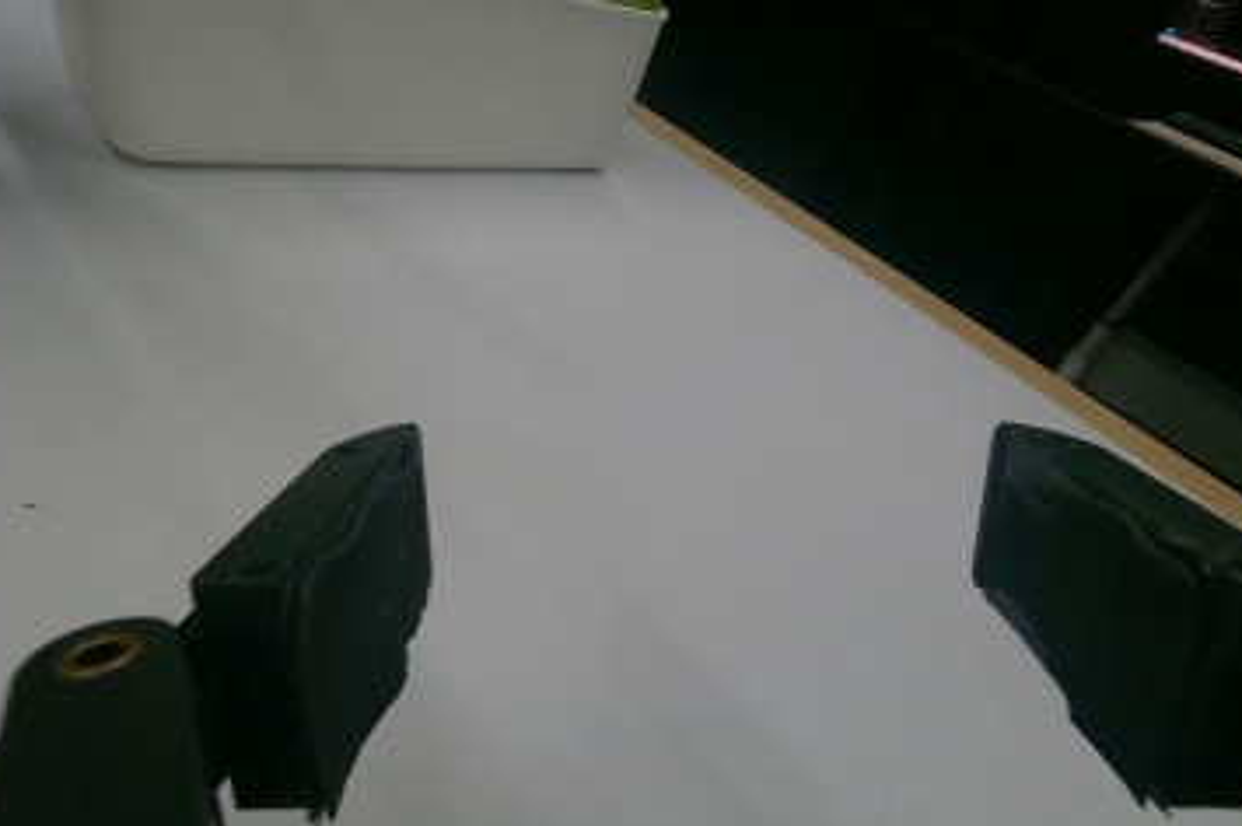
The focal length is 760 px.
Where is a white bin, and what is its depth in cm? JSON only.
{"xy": [299, 82], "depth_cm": 31.9}
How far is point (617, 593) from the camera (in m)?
0.216
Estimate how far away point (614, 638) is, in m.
0.204
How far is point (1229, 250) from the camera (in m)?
1.469
